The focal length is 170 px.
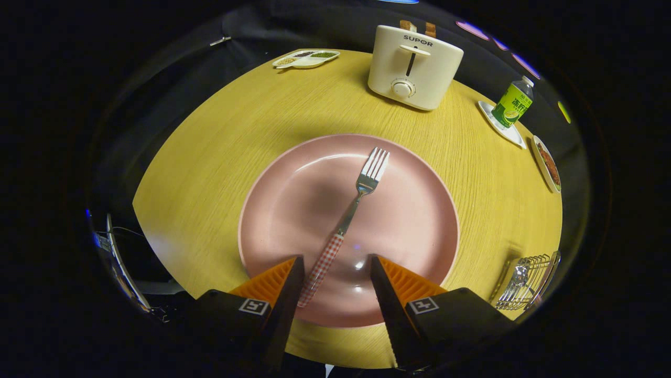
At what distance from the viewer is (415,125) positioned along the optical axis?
0.704 feet

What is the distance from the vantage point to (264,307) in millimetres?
63

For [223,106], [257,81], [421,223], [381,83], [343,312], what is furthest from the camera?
[257,81]

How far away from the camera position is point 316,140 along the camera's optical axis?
0.160m

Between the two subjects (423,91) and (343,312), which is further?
(423,91)

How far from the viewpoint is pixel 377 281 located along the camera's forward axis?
11.5 centimetres

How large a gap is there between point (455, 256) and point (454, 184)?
0.342ft

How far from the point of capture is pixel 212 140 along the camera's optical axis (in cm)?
20.6

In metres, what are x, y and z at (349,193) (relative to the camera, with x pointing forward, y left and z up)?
(0.166, -0.009, 0.002)

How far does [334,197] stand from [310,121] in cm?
13.4

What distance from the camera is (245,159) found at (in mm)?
189

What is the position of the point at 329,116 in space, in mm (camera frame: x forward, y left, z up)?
(218, 15, 129)

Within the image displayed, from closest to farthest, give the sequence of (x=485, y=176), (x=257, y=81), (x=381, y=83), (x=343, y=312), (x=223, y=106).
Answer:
(x=343, y=312) → (x=485, y=176) → (x=381, y=83) → (x=223, y=106) → (x=257, y=81)

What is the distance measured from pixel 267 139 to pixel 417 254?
23.3 cm

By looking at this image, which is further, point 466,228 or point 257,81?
point 257,81

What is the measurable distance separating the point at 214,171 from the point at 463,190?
323 mm

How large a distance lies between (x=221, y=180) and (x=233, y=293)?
16.2 cm

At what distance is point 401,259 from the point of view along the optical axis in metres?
0.144

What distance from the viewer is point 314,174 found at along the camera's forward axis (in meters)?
0.170

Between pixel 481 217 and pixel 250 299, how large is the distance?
24.8cm

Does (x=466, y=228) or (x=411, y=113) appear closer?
(x=466, y=228)

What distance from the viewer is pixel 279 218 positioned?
0.155 meters

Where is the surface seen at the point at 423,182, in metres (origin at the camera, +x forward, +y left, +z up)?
(0.163, -0.086, 0.015)
